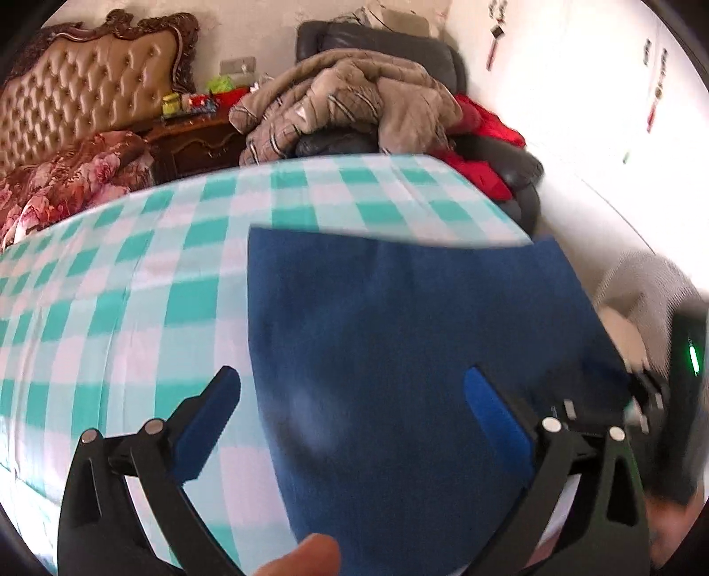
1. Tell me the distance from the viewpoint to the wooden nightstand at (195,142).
Roughly 30.4 inches
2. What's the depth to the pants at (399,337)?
Roughly 8.0 inches
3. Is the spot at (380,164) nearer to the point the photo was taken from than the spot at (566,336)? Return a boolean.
False
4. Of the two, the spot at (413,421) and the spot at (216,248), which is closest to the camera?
The spot at (413,421)
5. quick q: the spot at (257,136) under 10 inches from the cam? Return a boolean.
False
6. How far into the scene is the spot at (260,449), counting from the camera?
Roughly 6.4 inches
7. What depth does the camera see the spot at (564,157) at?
Roughly 27.2 inches
